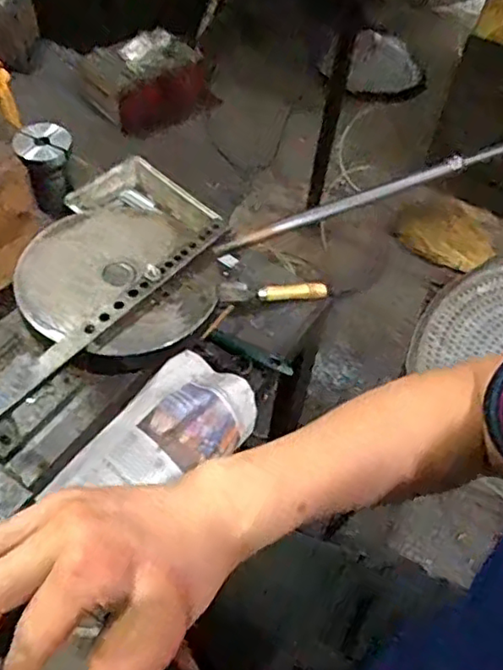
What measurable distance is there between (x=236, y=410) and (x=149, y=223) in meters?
0.215

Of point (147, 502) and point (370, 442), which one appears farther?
point (370, 442)

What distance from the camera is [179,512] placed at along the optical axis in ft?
0.975

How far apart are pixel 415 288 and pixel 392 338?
189mm

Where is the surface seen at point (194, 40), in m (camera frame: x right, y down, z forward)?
(-0.223, -1.139, 2.504)

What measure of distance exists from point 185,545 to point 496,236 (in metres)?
1.935

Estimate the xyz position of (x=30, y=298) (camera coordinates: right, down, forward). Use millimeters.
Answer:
(-200, -33, 583)

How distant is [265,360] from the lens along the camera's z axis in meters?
0.729

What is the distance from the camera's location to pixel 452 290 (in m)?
0.871

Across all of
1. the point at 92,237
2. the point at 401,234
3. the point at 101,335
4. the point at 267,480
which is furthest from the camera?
the point at 401,234

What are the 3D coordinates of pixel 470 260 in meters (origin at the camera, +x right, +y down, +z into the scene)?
(0.648, -0.220, 1.907)

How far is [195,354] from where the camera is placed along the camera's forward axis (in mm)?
711

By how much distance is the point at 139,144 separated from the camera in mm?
2215

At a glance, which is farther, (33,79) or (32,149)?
(33,79)

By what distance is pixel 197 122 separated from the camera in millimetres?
2256

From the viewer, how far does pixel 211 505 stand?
0.994ft

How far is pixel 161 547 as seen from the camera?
10.77 inches

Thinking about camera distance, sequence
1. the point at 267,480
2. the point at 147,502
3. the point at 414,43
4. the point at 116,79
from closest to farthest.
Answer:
the point at 147,502
the point at 267,480
the point at 116,79
the point at 414,43

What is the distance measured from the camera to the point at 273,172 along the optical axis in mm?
2057

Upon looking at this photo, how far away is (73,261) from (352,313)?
117.9 centimetres

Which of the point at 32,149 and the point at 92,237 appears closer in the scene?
the point at 92,237

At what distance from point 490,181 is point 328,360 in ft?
3.881

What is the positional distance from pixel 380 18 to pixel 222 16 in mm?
598
